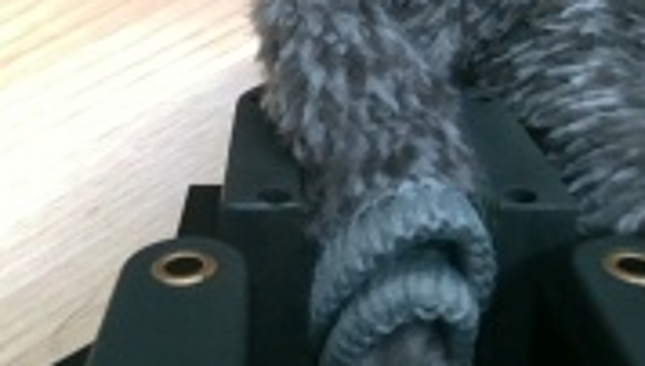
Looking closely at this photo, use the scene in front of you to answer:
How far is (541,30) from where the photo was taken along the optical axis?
0.356 ft

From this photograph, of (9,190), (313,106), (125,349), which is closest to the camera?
(125,349)

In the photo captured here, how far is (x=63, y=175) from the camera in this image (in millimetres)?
173

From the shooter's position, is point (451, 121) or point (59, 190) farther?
point (59, 190)

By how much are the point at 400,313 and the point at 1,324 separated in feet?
0.367

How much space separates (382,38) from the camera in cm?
9.5

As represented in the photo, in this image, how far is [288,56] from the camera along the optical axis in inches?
3.67

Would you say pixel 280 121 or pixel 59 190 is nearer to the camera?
pixel 280 121

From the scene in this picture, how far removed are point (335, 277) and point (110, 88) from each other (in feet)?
0.390

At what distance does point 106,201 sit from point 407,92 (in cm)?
10.1

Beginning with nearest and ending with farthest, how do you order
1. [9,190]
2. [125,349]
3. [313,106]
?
1. [125,349]
2. [313,106]
3. [9,190]

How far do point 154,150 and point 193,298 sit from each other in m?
0.113

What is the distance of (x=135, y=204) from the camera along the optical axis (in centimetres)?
17.2

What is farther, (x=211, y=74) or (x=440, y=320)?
(x=211, y=74)

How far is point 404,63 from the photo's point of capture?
93 mm

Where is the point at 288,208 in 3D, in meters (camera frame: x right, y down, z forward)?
(-0.004, 0.002, 0.080)

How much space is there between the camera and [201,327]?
65 mm

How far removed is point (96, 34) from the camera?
7.31 inches

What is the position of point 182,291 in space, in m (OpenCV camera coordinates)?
(-0.012, 0.009, 0.070)

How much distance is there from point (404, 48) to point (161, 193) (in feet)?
0.303

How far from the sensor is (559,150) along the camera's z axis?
0.320 feet

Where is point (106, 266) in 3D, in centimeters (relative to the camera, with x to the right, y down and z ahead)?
(-4.6, 1.7, 16.7)

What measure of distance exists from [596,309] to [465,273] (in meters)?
0.014
